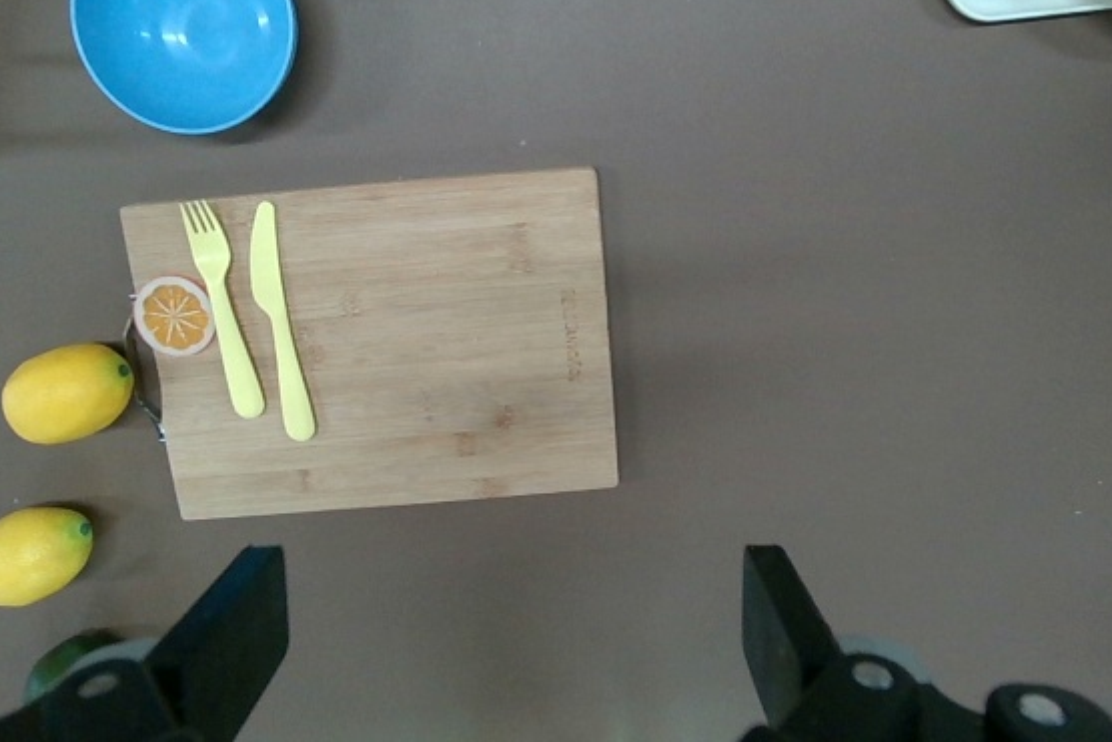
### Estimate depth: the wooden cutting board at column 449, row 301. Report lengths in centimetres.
The depth is 54.9 cm.

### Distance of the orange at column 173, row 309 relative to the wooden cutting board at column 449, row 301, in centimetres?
My estimate is 19.4 cm.

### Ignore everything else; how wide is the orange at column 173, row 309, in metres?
0.054 m, roughly.

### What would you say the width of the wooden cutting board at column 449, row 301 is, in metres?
0.323 m wide.

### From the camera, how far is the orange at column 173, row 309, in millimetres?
Approximately 543 mm.

